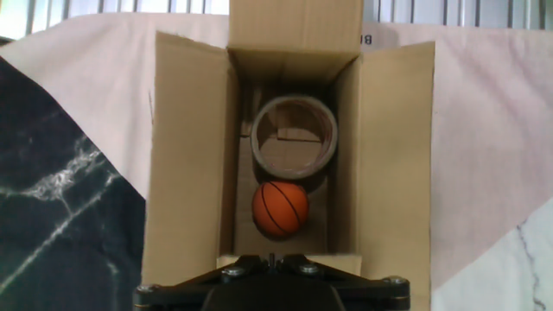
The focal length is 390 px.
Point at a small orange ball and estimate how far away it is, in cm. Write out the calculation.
Position in the image: (281, 202)
Opposite edges: (280, 181), (280, 238)
Size in pixels = 238 - 181 = 57 px
Physical size ≈ 5.8 cm
Depth = focal length · physical size / size in pixels = 390 · 5.8 / 57 = 39.7 cm
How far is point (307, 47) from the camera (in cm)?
31.0
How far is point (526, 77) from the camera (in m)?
0.46
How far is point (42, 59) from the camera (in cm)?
42.7
